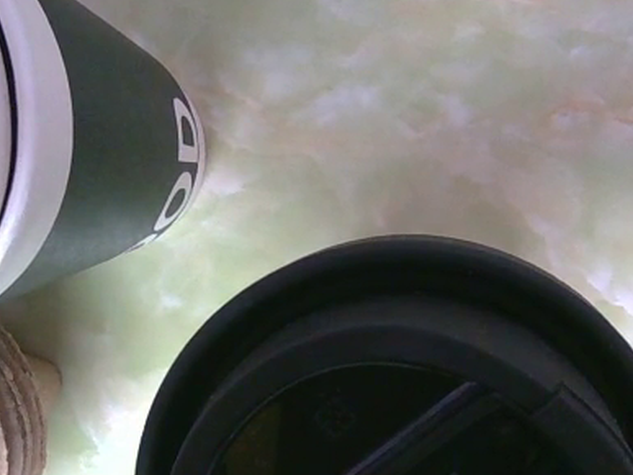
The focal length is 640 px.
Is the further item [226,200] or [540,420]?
[226,200]

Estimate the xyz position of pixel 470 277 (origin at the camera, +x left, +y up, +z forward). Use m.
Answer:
(-0.023, -0.006, 0.094)

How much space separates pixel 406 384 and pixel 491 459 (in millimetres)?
15

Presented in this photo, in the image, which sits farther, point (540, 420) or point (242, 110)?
point (242, 110)

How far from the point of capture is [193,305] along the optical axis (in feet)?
0.724

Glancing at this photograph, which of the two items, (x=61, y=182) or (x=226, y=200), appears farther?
(x=226, y=200)

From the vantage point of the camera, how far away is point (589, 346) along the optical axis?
0.300 feet

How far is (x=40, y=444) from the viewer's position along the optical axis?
0.186 meters

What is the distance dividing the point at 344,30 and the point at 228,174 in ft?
0.192

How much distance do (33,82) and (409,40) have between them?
12.3 centimetres

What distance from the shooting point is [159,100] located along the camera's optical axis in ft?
0.572

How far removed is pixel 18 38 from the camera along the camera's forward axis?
10.7cm

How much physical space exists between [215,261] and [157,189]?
4.9 cm

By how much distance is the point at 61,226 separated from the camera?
0.425ft

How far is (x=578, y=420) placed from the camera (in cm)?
7.7

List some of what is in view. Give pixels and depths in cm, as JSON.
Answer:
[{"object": "dark wall", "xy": [110, 146], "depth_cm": 14.1}, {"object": "round black lid", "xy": [404, 441], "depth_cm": 8.3}]

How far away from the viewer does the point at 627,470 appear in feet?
0.251

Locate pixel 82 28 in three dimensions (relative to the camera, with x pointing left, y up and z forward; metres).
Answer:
(0.047, 0.042, 0.141)
